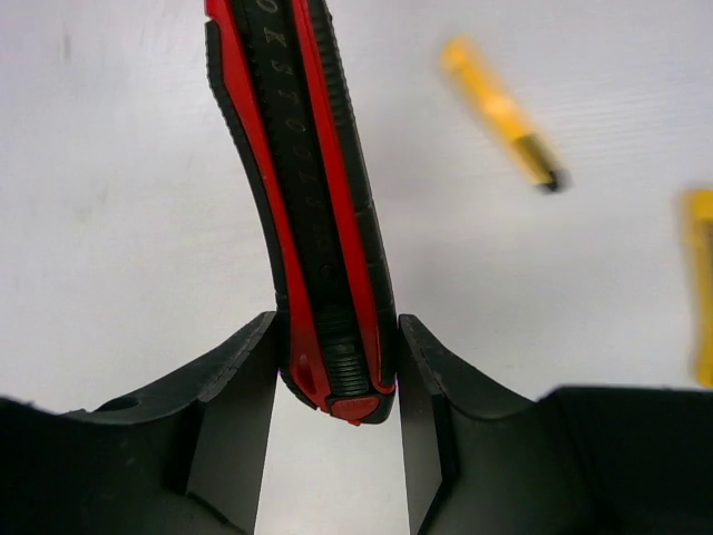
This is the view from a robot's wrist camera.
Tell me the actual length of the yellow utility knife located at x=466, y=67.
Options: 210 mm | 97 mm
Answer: 97 mm
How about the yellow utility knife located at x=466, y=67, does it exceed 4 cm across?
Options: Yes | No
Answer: No
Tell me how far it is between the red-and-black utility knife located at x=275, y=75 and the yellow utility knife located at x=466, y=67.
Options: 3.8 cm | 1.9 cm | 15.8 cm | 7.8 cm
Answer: 15.8 cm
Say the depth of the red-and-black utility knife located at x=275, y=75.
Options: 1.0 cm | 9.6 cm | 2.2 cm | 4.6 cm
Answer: 9.6 cm
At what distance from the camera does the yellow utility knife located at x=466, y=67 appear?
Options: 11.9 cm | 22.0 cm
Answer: 22.0 cm
